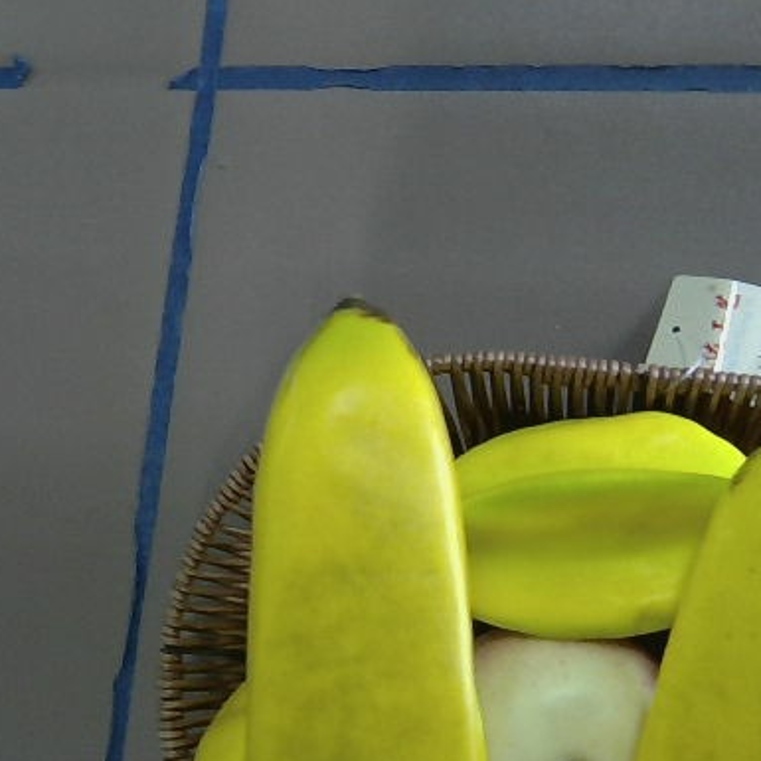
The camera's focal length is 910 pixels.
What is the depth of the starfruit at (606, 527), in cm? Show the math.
True span ≈ 6.6 cm
Endpoints: (595, 419), (619, 638)
Apparent span = sqrt((619 - 595)^2 + (638 - 419)^2) = 220 px
Distance = focal length * true span / apparent span = 910 * 6.6 / 220 = 27.3 cm
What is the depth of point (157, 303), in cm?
38.9
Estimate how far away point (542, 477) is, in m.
0.271
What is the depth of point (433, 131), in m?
0.360
